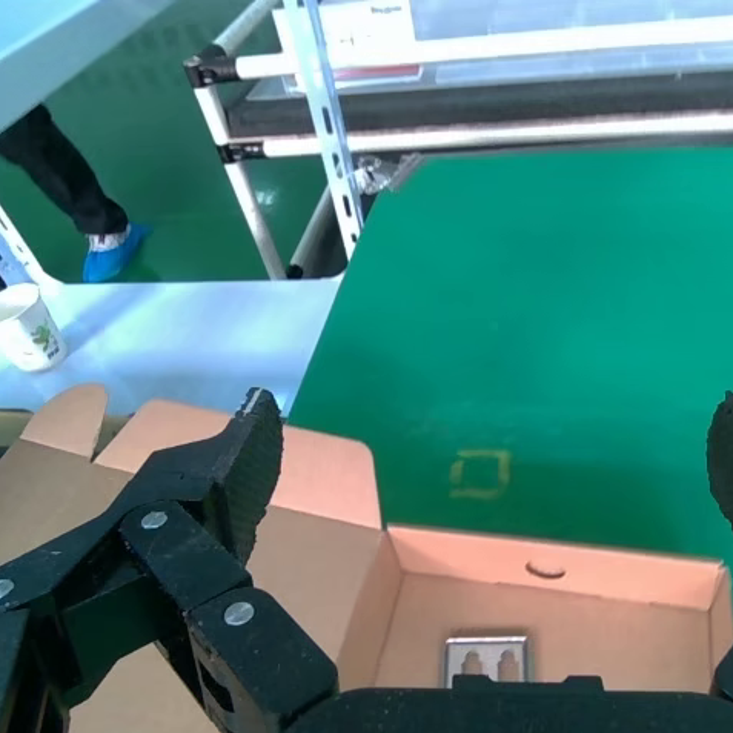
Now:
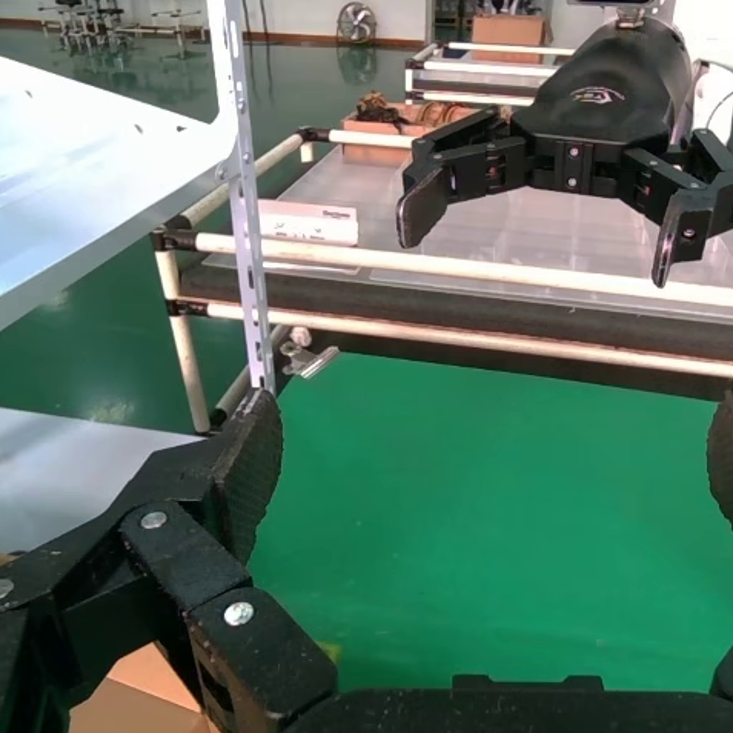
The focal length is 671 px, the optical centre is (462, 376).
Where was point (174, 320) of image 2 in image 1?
[230, 168]
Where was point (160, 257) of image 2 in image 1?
[201, 95]
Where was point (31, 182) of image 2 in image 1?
out of view
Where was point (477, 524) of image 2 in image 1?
[630, 309]
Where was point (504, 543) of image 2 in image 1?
[667, 323]
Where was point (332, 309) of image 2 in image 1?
[401, 122]
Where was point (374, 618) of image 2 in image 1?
[538, 418]
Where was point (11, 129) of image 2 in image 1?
out of view
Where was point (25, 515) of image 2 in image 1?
[130, 381]
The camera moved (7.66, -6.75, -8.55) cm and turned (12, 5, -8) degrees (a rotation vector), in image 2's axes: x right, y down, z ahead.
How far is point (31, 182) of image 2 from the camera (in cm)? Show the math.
Same point in image 1: out of view, so can't triangulate
Depth ≈ 55.5 cm
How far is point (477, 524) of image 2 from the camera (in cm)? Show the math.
Same point in image 1: (630, 309)
Lens distortion: small
Corrected for the turn = (630, 309) rotated by (-12, -5, 8) degrees = (567, 469)
Disparity in x = 567 - 477 = 90 px
Pixels from centre = 567 - 462 = 105 px
Depth = (focal length · move right - pixels from centre · move ahead) / disparity = (671 · 7.66 - 105 · (-8.55)) / 90 = (5139.86 - (-897.75)) / 90 = 6037.61 / 90 = 67.1 cm
